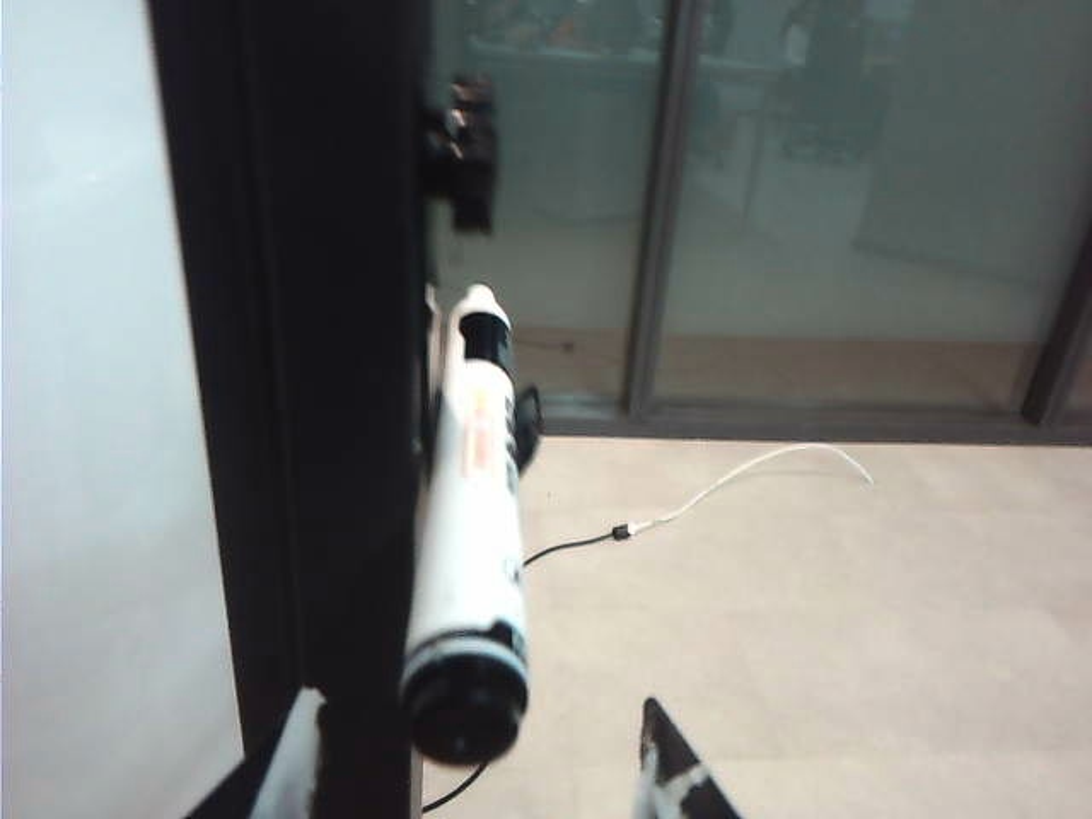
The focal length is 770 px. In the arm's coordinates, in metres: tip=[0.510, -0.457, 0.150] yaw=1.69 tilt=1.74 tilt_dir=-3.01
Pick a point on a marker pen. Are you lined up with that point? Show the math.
Marker pen: at (466, 529)
Where the gripper would land if lowered straight down: (483, 709)
Error right in the picture ≈ -0.005 m
Error up in the picture ≈ 0.020 m
Picture right, in the arm's axes = (cos(yaw), sin(yaw)) = (cos(1.69), sin(1.69)) = (-0.119, 0.993)
Picture up, in the arm's axes = (-sin(yaw), cos(yaw)) = (-0.993, -0.119)
Move = error right × picture right + error up × picture up = -0.005 × (-0.119, 0.993) + 0.020 × (-0.993, -0.119) = (-0.019, -0.007) m
Goal = tip + move = (0.510, -0.457) + (-0.019, -0.007) = (0.491, -0.464) m
Distance to move = √((-0.019)² + (-0.007)²) = 0.02025 m
Lined up (within 0.02 m)? 0.02025 ≥ 0.02, so no
